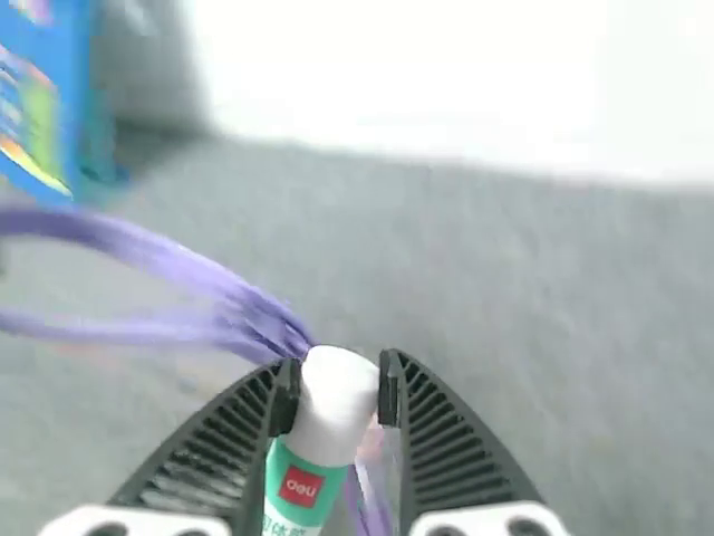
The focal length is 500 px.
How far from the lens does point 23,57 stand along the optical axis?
1.684 ft

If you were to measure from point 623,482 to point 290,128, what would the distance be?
462mm

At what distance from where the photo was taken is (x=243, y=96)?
562 mm

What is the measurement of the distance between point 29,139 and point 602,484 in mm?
611

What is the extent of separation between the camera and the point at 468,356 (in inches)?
14.03

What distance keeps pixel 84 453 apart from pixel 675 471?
37.0cm

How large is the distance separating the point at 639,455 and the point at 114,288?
16.44 inches

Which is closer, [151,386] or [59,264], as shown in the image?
[151,386]

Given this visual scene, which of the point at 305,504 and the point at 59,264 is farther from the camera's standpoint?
the point at 59,264

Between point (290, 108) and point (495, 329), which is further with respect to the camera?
point (290, 108)

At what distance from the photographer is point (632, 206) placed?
1.442ft

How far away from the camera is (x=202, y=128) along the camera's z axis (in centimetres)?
60.7

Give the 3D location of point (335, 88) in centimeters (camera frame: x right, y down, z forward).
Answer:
(-3.4, -18.4, 51.5)

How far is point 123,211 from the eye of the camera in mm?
515

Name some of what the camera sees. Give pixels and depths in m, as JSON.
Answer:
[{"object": "white-and-green plastic glue stick", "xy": [321, 420], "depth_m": 0.121}]

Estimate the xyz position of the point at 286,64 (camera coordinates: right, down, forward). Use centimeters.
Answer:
(-8.4, -20.9, 51.5)

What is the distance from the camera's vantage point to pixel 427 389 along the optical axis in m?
0.11

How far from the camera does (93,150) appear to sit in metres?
0.51
